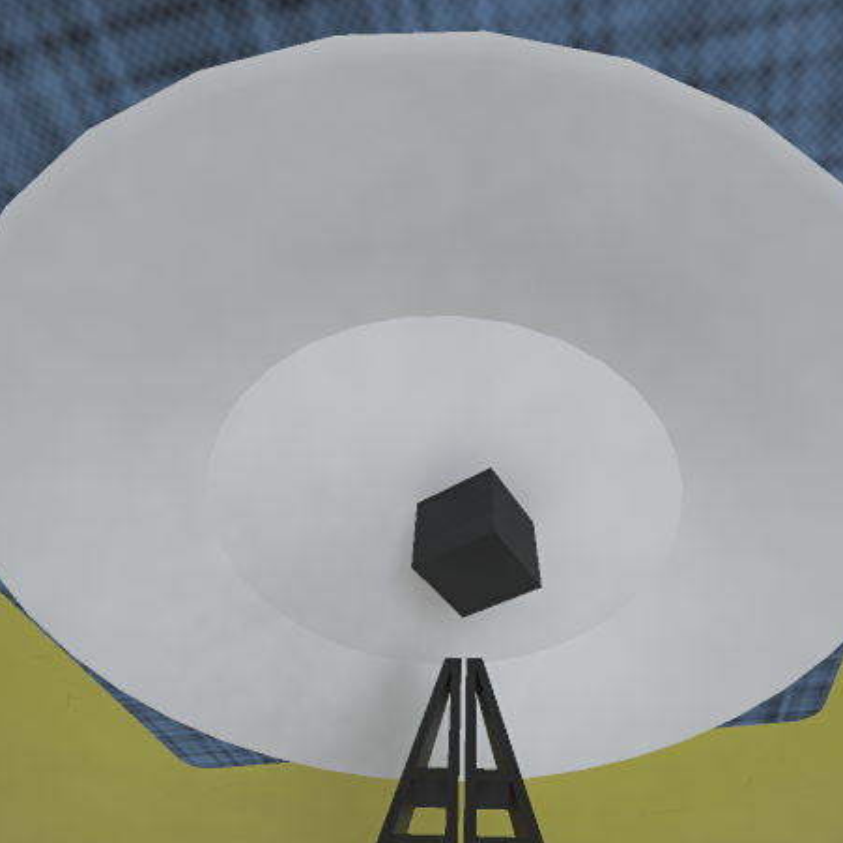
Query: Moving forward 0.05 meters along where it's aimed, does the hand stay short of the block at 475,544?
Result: no
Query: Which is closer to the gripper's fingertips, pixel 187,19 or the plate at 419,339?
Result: The plate at 419,339 sits closer.
